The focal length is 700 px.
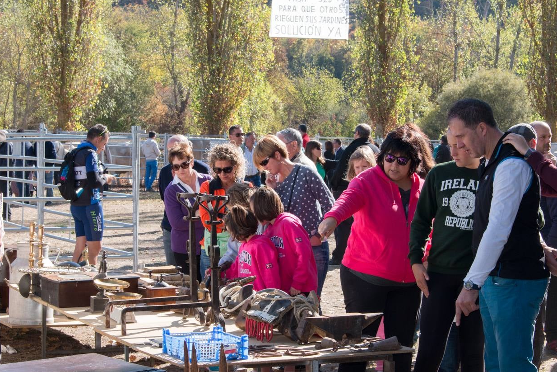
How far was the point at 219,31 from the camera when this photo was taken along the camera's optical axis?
73.2ft

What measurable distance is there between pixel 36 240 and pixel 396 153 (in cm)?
315

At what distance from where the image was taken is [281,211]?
14.6 feet

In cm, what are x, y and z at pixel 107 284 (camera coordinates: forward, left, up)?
(471, 115, -66)

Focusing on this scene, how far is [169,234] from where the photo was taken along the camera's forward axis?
272 inches

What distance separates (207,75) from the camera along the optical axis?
73.8 ft

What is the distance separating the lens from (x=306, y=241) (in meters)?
4.36

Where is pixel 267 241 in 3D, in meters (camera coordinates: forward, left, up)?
(4.28, 0.07, -0.34)

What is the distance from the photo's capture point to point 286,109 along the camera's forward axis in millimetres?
54707

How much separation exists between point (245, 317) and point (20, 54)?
3381 centimetres

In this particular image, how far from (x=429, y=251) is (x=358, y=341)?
0.68m

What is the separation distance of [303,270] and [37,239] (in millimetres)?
2565

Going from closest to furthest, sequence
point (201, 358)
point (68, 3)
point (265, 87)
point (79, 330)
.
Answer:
point (201, 358) < point (79, 330) < point (68, 3) < point (265, 87)

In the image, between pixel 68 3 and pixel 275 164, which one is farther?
pixel 68 3

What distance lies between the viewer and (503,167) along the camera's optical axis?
323 cm

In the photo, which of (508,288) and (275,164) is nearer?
(508,288)

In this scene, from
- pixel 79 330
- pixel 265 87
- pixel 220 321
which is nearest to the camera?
pixel 220 321

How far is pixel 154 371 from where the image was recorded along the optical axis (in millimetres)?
2475

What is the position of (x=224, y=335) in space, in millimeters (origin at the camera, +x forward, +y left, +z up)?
(3377, 262, -717)

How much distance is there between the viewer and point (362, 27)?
2121cm

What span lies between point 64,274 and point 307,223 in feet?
6.03

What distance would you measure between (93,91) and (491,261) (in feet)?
71.2
